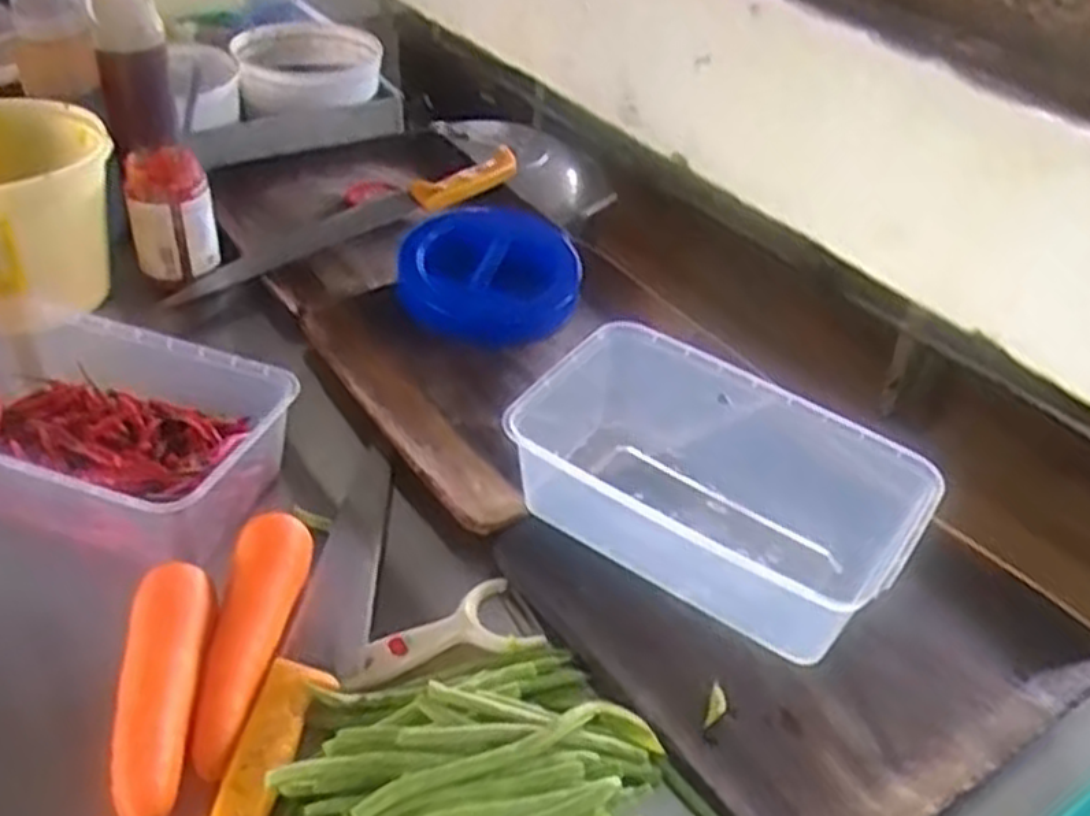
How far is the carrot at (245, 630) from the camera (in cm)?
62.6
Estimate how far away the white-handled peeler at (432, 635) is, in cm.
64.6
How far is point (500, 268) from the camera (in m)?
0.944
